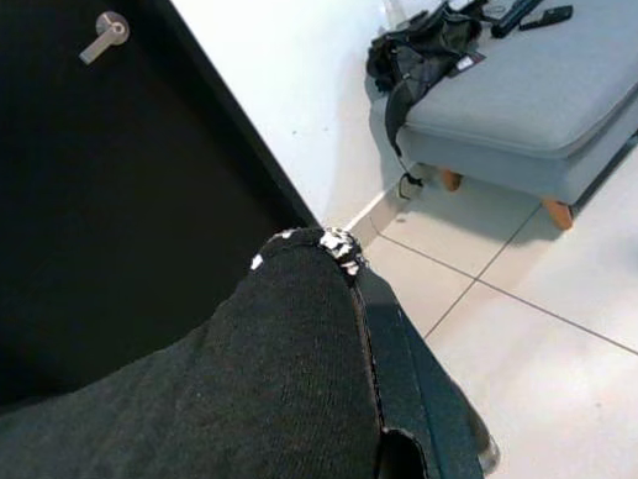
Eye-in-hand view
**Looking at this photo, is the spot at pixel (599, 370) or the spot at pixel (335, 326) farther from where the picture was taken?**
the spot at pixel (599, 370)

**Looking at this photo, is the spot at pixel (235, 443) or the spot at pixel (136, 21) farther from where the picture was taken?**
the spot at pixel (136, 21)

**Let me know the depth of the spot at pixel (444, 96). (in mm)**
1099 mm

**Q: distance between the spot at pixel (600, 210) and the spot at pixel (235, 443) (mm)?**
1255 mm

**Depth estimate for the spot at pixel (190, 61), please. (in mm)**
1003 mm

